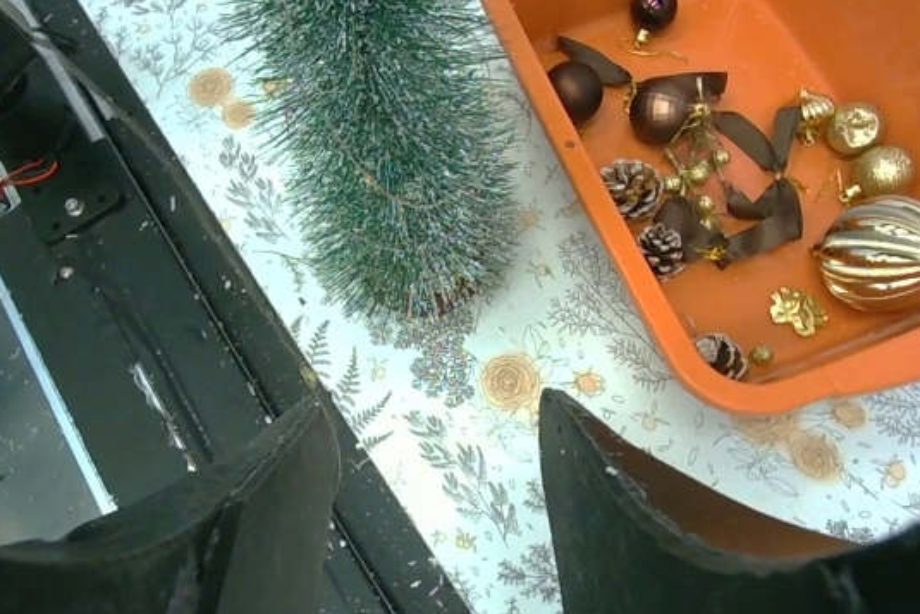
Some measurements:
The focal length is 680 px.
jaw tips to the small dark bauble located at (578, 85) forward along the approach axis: 37 cm
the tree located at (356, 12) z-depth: 27 cm
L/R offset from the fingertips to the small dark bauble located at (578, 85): right by 10 cm
